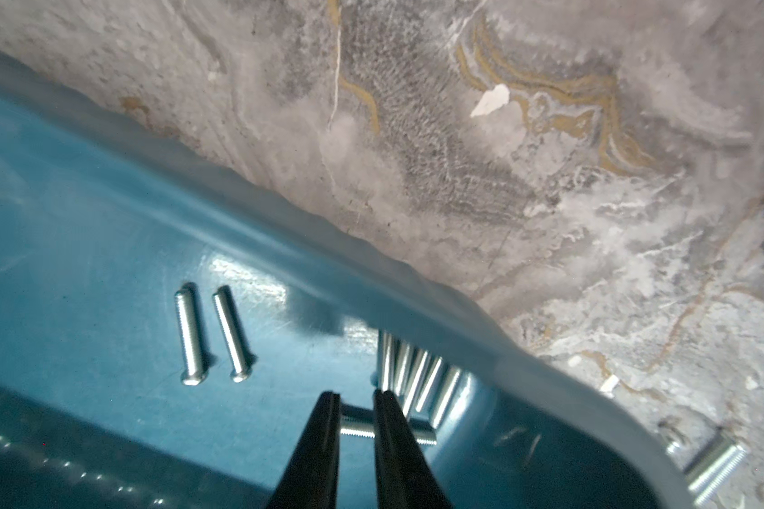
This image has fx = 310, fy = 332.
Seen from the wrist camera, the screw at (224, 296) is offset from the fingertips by 5 cm left.
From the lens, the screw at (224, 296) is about 11 cm away.
